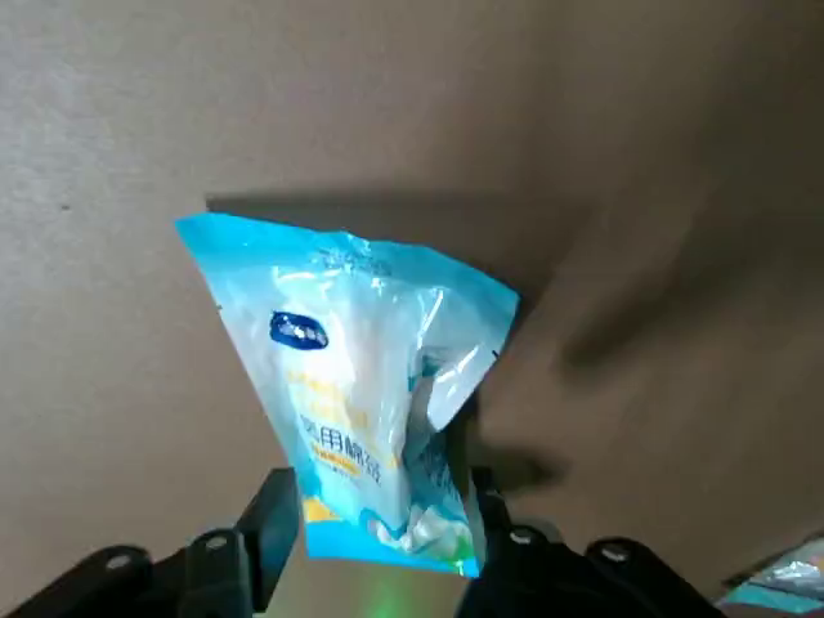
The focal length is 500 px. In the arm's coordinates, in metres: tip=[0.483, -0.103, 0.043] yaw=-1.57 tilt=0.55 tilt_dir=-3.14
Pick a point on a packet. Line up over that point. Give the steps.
Packet: at (366, 388)
Where the gripper would land: (387, 455)
Offset right in the image ≈ -0.006 m
Offset up in the image ≈ 0.020 m
Image right, in the arm's axes = (cos(yaw), sin(yaw)) = (cos(-1.57), sin(-1.57)) = (0.001, -1.000)
Image up, in the arm's axes = (-sin(yaw), cos(yaw)) = (1.000, 0.001)
Move = offset right · image right + offset up · image up = -0.006 · (0.001, -1.000) + 0.020 · (1.000, 0.001) = (0.020, 0.006) m
New position = tip + move = (0.483, -0.103) + (0.020, 0.006) = (0.503, -0.097) m
Distance to move = √(0.020² + 0.006²) = 0.021 m
Lined up before moving (within 0.02 m)? 0.021 ≥ 0.02, so no
